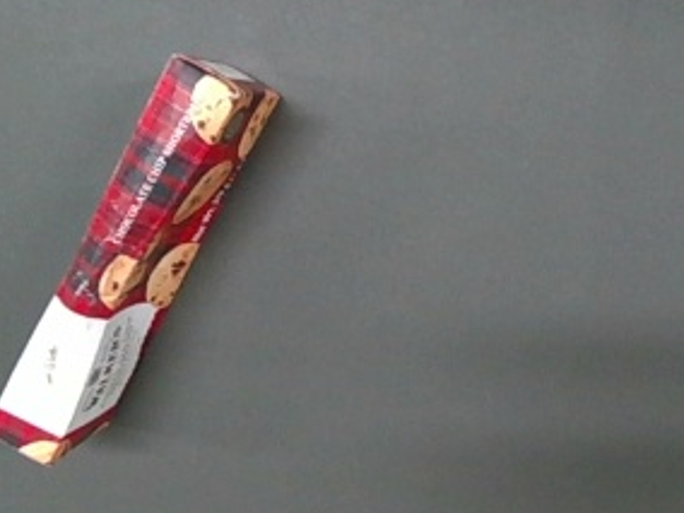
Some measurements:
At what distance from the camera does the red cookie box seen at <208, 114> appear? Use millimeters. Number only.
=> 448
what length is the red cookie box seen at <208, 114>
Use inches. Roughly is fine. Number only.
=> 9
